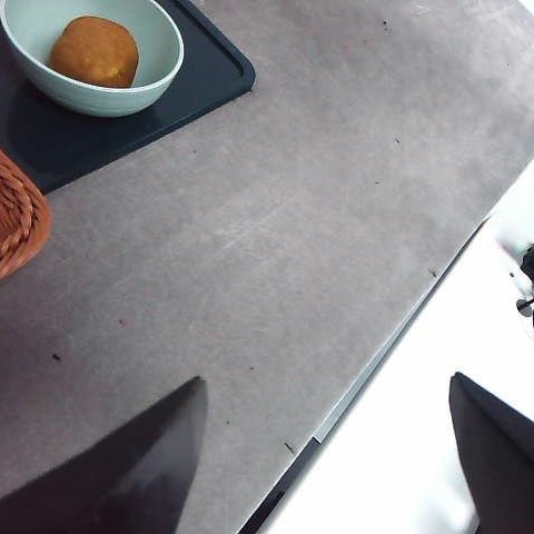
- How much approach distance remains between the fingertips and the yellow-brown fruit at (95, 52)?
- Roughly 11.4in.
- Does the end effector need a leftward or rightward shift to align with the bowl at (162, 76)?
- Left.
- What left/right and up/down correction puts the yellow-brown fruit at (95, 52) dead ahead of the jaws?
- 6.7in left; 3.5in up.
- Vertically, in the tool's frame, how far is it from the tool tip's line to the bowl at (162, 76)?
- 2.9in up.
